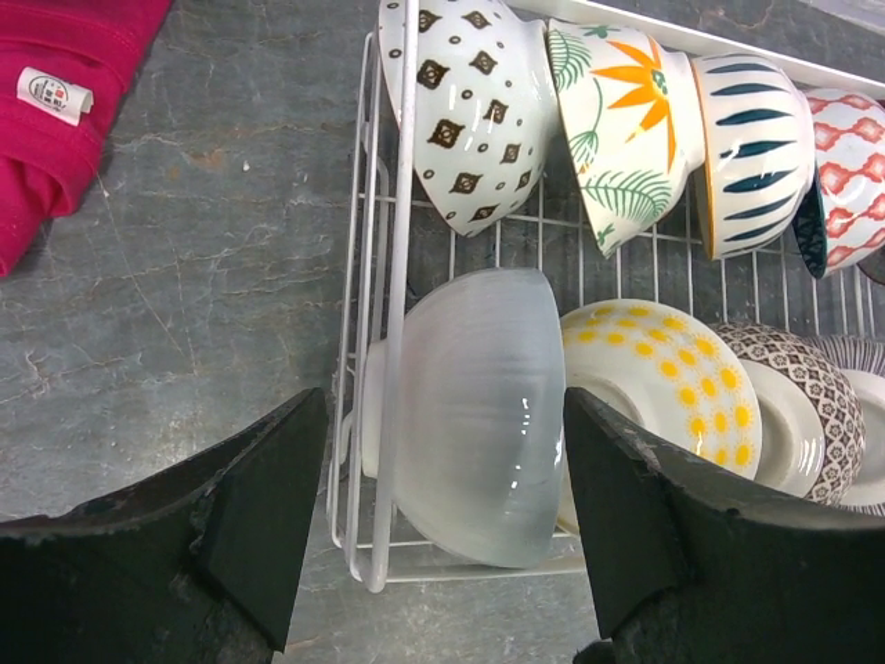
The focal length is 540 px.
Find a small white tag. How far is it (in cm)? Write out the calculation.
Location: (60, 97)
Edges: (45, 111), (61, 80)
Size in the image = sqrt((61 - 45)**2 + (111 - 80)**2) = 35 px
Physical size ~ 1.7 cm
Distance from the camera = focal length * physical size / size in the image = 540 * 1.7 / 35 = 26.2 cm
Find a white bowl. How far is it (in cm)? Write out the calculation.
Location: (477, 466)
Edges: (475, 559), (481, 271)
Size in the image = sqrt((481 - 475)**2 + (559 - 271)**2) = 288 px
Physical size ~ 10.0 cm
Distance from the camera = focal length * physical size / size in the image = 540 * 10.0 / 288 = 18.8 cm
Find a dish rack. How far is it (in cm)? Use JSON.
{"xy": [791, 300], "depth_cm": 42.1}
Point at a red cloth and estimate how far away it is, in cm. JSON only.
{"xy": [87, 42], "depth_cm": 27.3}
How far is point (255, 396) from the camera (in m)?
0.291
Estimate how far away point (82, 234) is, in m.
0.276
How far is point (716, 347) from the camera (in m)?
0.220
